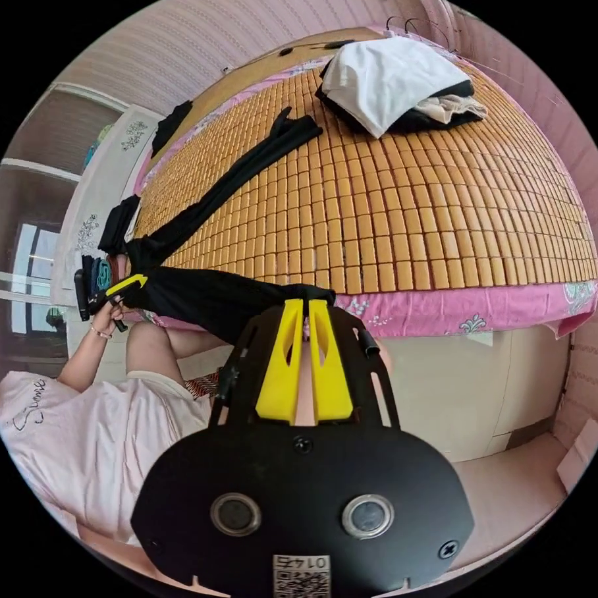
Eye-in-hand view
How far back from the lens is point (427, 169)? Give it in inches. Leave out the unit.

7.8

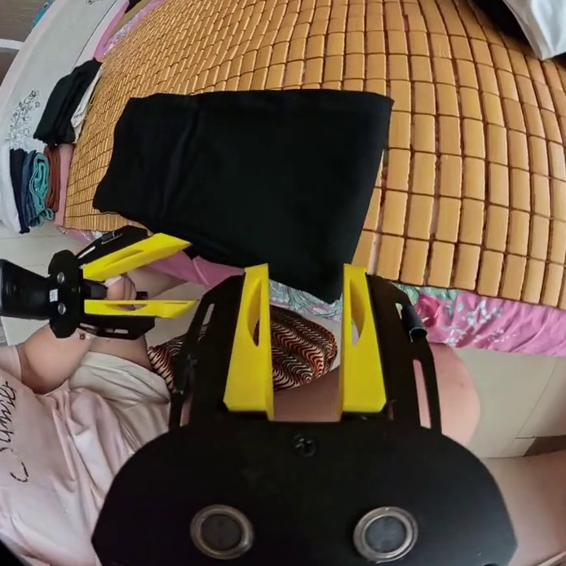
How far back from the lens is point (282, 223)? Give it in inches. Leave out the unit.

8.3

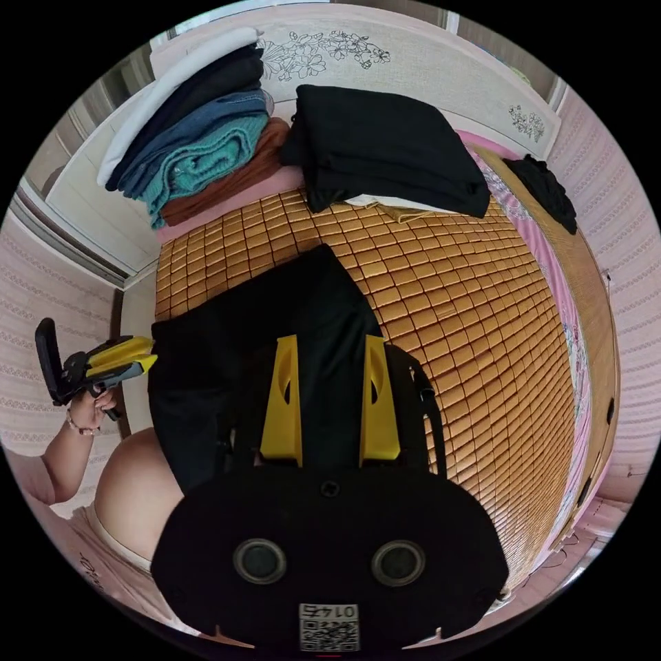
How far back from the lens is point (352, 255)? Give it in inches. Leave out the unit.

8.8

